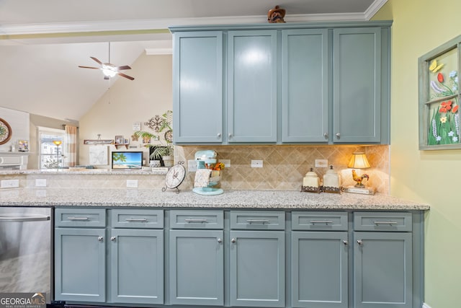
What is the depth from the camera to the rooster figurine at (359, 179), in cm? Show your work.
Opposite edges: (355, 169), (355, 186)
Real span across the line of sight ≈ 16.5 cm
Span in pixels = 186 − 169 = 17 px
Focal length ≈ 200 px
Distance from the camera = focal length × real span ÷ span in pixels = 200 × 16.5 ÷ 17 = 194.1 cm
